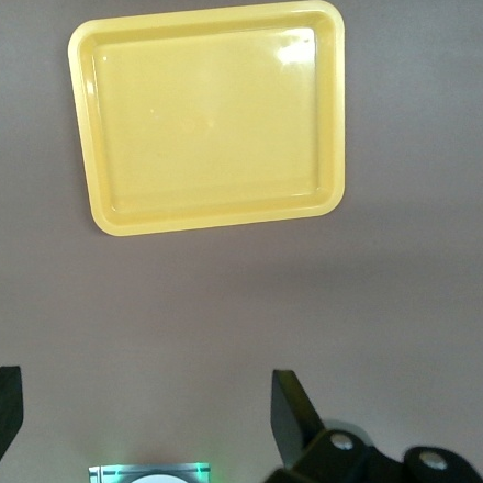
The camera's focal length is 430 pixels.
Question: How far does the hand have to reach forward to get level with the yellow tray at <212, 109>? Measure in cm.
Answer: 40.9 cm

Question: I'm trying to aim at the yellow tray at <212, 109> — tell me the sideways and up/down shift. Measure in cm.
Answer: 5.7 cm right and 16.2 cm up

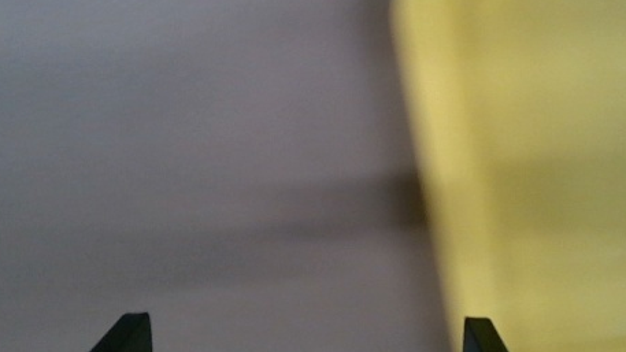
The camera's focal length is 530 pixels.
Question: How far does the hand have to reach forward to get level with the yellow tray at <588, 21>? Measure in cm.
Answer: 6.6 cm

Question: I'm trying to aim at the yellow tray at <588, 21> — tell me the sideways and up/down shift. Measure in cm.
Answer: 11.2 cm right and 10.0 cm up

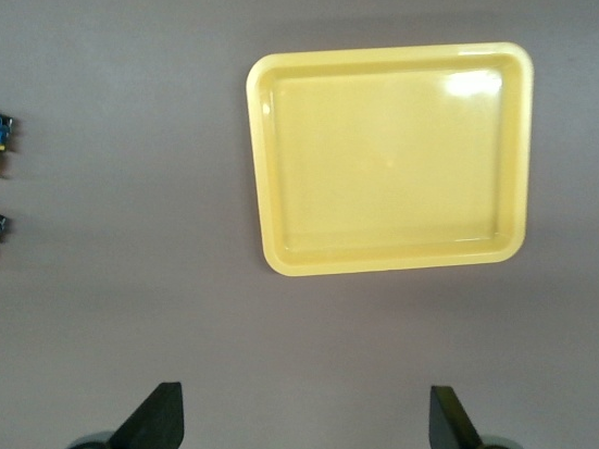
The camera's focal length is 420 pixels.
Question: How far does the hand have to reach forward to get level with the yellow tray at <392, 151>? Measure in cm.
Answer: 38.3 cm

Question: I'm trying to aim at the yellow tray at <392, 151> — tell me the sideways and up/down shift. Measure in cm.
Answer: 8.3 cm right and 12.9 cm up

